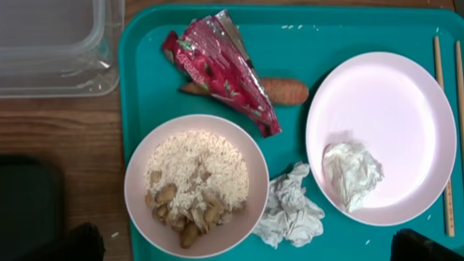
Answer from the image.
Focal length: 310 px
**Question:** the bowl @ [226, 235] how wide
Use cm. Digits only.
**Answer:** 12.0

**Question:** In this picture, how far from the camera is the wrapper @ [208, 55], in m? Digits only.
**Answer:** 0.277

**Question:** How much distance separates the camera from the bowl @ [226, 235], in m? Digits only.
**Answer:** 0.272

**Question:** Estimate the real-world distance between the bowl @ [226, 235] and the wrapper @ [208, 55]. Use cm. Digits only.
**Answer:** 16.3

